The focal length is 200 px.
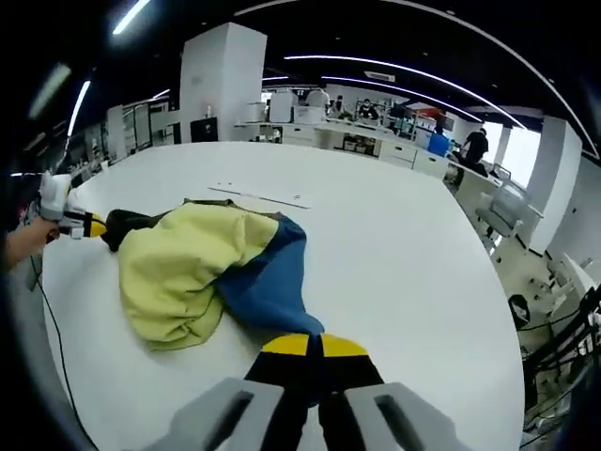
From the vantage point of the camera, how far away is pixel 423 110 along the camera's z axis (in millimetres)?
4409

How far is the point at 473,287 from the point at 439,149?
7.319 feet

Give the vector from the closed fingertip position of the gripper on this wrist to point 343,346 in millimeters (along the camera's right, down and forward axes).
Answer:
(6, 0, -36)

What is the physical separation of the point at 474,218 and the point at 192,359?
10.024 ft

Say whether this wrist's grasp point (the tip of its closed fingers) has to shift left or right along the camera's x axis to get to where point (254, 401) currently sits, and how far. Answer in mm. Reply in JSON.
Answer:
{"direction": "left", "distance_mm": 30}

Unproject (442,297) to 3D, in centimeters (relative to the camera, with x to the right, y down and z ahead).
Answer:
(19.7, 8.5, 23.9)

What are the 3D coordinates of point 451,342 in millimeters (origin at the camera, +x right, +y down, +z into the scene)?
(179, 130, 180)

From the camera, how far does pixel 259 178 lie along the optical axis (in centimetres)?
52.5

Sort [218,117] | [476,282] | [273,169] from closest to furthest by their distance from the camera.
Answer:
1. [476,282]
2. [273,169]
3. [218,117]

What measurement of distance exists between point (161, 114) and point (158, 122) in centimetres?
26.9

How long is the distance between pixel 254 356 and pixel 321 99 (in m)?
4.53

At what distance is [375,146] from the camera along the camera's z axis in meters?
4.11

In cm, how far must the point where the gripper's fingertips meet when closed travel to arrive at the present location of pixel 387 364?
10.9

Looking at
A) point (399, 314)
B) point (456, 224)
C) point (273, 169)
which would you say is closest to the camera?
point (399, 314)

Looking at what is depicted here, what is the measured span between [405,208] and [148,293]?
1.707 feet

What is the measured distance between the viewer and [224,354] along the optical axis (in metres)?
0.16

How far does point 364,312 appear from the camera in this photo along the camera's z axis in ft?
0.73

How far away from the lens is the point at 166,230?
0.630ft

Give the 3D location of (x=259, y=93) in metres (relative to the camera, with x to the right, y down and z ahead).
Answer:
(-0.837, -2.427, 2.543)

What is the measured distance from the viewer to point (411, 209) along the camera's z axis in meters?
0.46

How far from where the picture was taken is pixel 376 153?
4.14m

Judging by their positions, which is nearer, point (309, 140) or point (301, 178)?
point (301, 178)

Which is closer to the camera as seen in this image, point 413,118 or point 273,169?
point 273,169

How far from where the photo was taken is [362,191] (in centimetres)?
50.4

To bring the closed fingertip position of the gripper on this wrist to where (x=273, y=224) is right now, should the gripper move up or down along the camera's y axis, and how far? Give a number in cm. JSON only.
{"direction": "up", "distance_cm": 7.8}

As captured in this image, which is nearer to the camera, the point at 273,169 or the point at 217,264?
the point at 217,264

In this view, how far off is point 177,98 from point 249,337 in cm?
367.9
